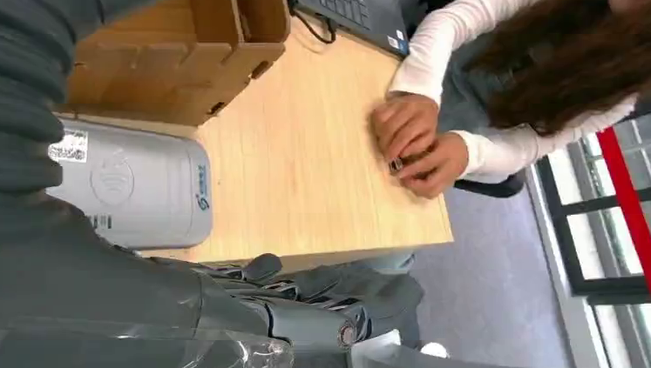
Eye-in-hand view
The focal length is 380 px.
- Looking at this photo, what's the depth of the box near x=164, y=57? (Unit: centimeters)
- 22.8 cm.
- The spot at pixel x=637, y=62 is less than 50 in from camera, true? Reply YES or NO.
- YES.
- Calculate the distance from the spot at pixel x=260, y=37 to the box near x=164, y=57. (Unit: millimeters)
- 79 mm.
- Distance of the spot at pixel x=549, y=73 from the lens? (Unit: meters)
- 0.732 m.
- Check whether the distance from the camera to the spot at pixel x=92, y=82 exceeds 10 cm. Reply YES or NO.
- YES.
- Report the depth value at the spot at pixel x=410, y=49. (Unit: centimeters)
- 63.3 cm.
